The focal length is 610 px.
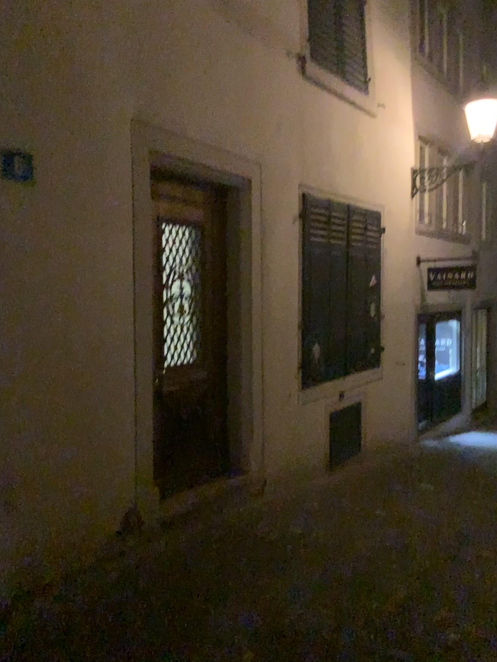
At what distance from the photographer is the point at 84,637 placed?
3.09m

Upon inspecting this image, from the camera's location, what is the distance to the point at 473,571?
13.0 feet

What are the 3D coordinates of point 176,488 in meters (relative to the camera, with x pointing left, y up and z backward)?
(0.57, -1.26, -4.85)

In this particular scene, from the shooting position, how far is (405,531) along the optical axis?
4.47 m

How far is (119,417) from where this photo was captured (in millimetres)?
4111

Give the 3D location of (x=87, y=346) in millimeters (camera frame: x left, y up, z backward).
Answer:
(997, -94, -3773)

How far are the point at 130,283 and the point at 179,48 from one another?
1.80m

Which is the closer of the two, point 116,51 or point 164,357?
point 116,51

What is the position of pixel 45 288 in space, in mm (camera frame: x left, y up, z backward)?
(1148, 238, -3425)

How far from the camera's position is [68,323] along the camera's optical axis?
359 cm

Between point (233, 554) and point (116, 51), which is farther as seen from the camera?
point (233, 554)

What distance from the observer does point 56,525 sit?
3.60 meters

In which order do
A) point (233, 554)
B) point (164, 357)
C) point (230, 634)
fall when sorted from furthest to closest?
point (164, 357) > point (233, 554) > point (230, 634)

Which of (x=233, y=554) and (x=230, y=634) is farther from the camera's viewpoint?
(x=233, y=554)

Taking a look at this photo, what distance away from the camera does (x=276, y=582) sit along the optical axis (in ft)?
11.9

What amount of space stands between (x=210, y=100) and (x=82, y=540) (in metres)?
3.31

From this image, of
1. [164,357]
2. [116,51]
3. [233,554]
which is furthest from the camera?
[164,357]

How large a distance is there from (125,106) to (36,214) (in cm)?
111

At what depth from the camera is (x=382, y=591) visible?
378 centimetres

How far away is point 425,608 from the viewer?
360cm

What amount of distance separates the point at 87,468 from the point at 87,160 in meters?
1.91

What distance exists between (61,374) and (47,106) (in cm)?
153

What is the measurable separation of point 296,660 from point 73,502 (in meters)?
1.60
